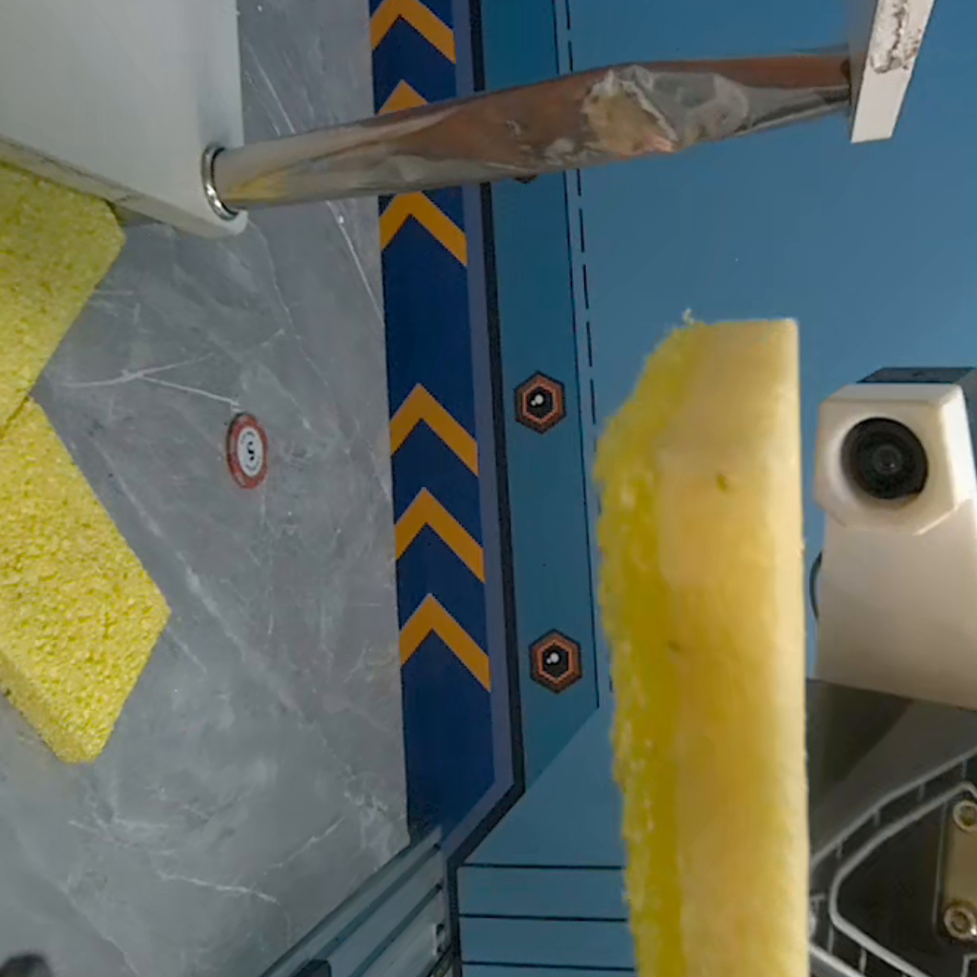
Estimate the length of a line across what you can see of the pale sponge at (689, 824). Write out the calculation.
Actual size ≈ 2.1 cm
Edges: (624, 826), (806, 821)
Apparent size = √((806 - 624)² + (826 - 821)²) = 182 px
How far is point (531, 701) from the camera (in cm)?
80.3
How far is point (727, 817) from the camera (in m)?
0.11
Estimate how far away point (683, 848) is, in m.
0.12
